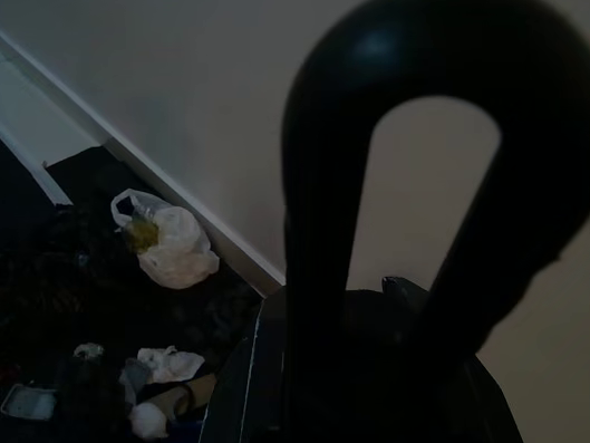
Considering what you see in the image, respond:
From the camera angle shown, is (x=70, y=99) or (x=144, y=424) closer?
(x=144, y=424)

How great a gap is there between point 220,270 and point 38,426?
0.354m

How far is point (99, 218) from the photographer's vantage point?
76.8 cm

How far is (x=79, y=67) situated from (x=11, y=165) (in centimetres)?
28.3

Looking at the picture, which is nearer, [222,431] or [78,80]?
[222,431]

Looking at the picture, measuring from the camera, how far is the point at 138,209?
800 mm

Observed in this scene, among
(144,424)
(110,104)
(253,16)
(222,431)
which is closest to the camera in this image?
(222,431)

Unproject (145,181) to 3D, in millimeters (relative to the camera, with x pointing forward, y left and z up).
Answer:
(938, 311, 83)

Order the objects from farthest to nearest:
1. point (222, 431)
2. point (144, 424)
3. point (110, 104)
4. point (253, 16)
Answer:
1. point (110, 104)
2. point (144, 424)
3. point (253, 16)
4. point (222, 431)

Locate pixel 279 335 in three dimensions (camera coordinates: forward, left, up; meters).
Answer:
(0.079, 0.003, -0.020)

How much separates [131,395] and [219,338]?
0.498 feet

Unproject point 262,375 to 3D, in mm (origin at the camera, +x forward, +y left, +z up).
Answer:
(71, 5, -24)

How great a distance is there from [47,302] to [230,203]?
323 mm

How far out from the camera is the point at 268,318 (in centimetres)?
8.3

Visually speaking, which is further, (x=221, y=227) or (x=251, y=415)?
(x=221, y=227)

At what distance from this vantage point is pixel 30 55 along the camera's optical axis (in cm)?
109.7

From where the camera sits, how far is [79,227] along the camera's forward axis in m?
0.734

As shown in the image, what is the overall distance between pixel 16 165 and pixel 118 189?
261 mm

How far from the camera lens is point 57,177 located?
0.971m

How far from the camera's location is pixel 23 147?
1.028 m

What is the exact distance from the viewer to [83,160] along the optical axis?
1007 mm

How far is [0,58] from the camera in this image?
49.08 inches

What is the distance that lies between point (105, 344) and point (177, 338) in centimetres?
11.7
